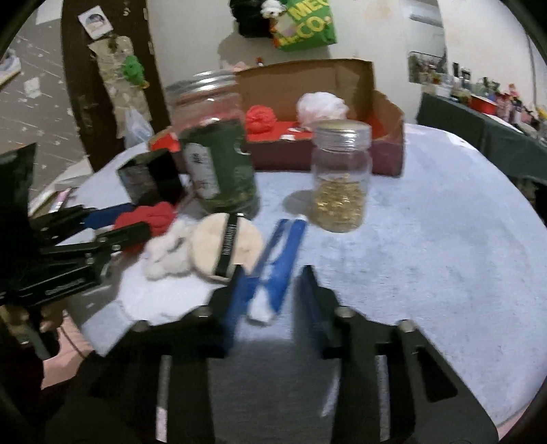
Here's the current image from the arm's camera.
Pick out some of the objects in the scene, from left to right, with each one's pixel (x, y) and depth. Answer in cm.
1. black box: [149, 178], 19.1 cm
2. white fluffy pom-pom: [167, 254], 14.9 cm
3. large green glass jar: [207, 116], 12.8 cm
4. red yarn ball: [260, 119], 37.0 cm
5. blue and white tube: [269, 280], 11.2 cm
6. cardboard box: [279, 87], 40.2 cm
7. white fluffy pom-pom: [311, 107], 33.1 cm
8. glass jar with gold contents: [342, 162], 12.6 cm

